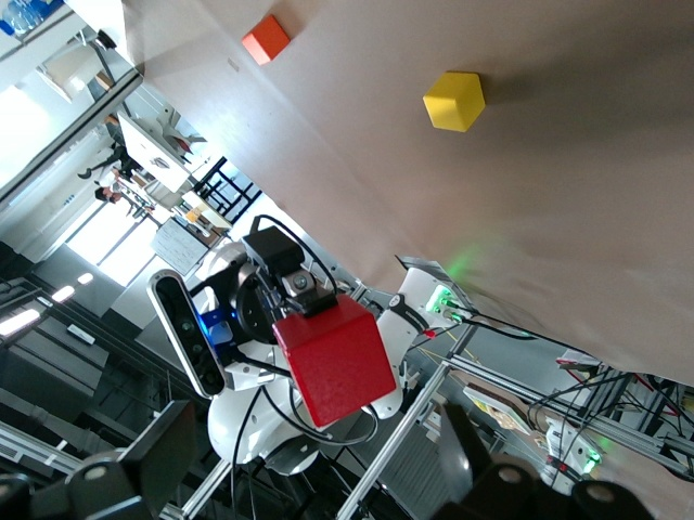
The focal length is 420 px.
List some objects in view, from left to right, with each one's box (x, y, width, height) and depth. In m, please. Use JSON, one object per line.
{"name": "orange cube", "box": [242, 15, 48, 50], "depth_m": 0.675}
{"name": "yellow cube", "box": [423, 72, 63, 60], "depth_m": 0.489}

